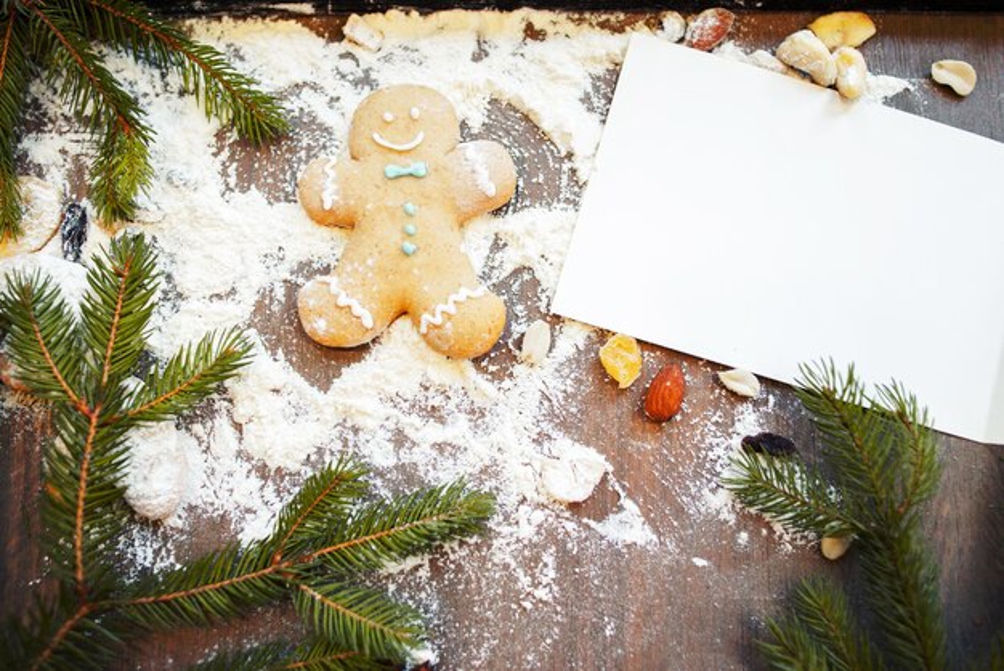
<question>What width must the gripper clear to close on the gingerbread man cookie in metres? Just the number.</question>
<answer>0.077</answer>
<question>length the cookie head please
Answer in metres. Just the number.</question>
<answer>0.043</answer>
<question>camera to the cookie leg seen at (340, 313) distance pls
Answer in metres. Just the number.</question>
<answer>0.598</answer>
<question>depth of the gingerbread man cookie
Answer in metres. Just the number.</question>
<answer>0.602</answer>
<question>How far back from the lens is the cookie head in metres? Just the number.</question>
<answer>0.612</answer>
